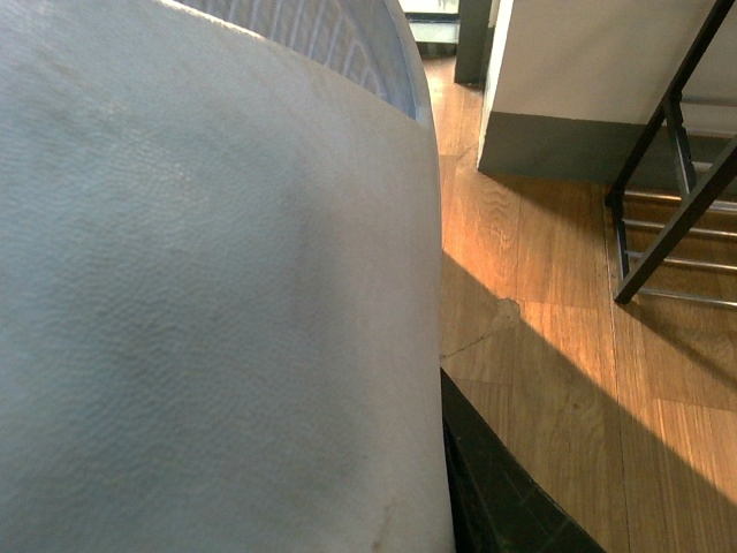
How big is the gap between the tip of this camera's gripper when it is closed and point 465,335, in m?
0.511

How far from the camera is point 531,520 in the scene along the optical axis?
60mm

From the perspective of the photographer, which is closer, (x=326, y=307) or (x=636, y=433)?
(x=326, y=307)

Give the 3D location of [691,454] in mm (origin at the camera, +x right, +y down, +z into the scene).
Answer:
(360, 191, 507)

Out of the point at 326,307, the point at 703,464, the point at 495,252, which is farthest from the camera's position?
the point at 495,252

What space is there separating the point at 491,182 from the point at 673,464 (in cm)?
45.6

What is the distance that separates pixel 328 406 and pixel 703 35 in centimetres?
62.7

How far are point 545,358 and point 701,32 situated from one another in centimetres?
39.6

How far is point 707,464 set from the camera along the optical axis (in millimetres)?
500

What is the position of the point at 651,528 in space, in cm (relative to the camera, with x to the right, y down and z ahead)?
(29.1, 25.3, 46.8)

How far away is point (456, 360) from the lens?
58.0cm

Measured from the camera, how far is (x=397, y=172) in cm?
7.3

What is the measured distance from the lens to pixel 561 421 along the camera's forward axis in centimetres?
53.3

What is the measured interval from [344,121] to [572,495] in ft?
1.775

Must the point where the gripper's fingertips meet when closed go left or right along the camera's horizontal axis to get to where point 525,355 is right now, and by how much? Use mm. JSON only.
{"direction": "right", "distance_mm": 190}

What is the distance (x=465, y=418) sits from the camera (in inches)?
3.01

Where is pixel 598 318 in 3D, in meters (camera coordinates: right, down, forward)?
(0.302, 0.047, 0.599)

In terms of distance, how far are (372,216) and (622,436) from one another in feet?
1.868

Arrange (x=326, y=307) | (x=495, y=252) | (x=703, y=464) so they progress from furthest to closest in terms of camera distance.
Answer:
(x=495, y=252), (x=703, y=464), (x=326, y=307)

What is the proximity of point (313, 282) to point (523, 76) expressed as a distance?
683 mm

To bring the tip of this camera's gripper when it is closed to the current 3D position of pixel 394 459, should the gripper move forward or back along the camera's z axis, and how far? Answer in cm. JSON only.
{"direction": "back", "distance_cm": 3.2}

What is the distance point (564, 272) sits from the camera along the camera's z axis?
2.094 ft

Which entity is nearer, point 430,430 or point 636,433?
point 430,430

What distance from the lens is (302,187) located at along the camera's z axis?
6.2 cm

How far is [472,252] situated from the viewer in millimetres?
665

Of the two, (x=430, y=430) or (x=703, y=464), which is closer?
(x=430, y=430)

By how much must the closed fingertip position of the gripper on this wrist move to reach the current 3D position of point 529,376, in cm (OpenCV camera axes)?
(18.9, 9.4, 46.1)
